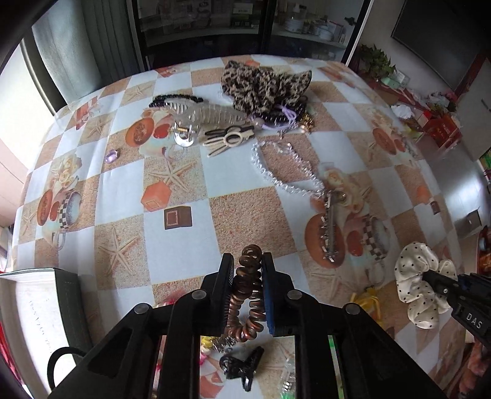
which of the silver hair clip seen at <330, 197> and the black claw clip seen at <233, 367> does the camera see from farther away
the silver hair clip
